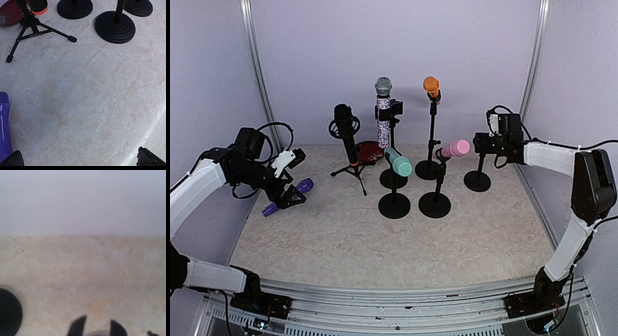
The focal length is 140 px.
TCP lateral offset to the purple microphone at (1, 126) (cm; positive means right) ... -17
the purple microphone at (1, 126) camera depth (cm) ... 26
